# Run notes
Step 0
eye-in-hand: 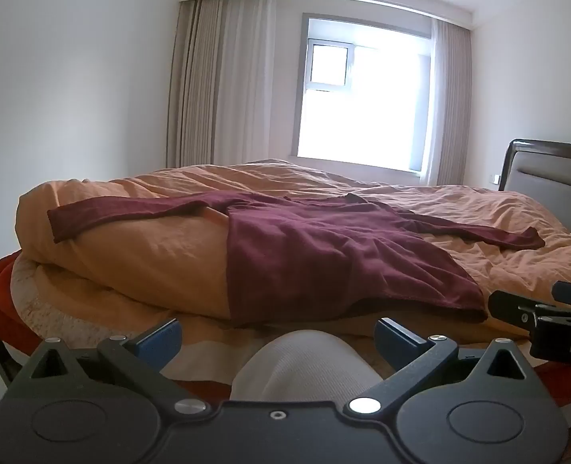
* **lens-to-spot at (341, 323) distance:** 0.33 m
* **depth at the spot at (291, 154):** 3.03 m
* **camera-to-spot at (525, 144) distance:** 1.53 m
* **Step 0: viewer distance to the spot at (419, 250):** 0.43 m
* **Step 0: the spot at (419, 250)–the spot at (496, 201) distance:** 0.75 m
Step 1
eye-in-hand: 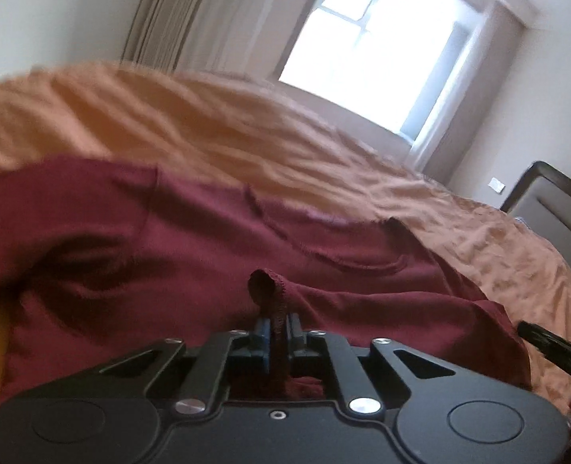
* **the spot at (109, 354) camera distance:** 0.11 m
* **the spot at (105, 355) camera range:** 0.11 m
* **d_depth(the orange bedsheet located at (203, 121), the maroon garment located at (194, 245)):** 0.19 m
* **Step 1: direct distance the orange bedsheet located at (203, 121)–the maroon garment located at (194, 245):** 0.26 m
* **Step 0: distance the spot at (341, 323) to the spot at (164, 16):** 3.20 m
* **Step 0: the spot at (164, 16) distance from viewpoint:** 2.22 m
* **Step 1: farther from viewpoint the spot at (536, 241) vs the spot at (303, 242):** the spot at (536, 241)
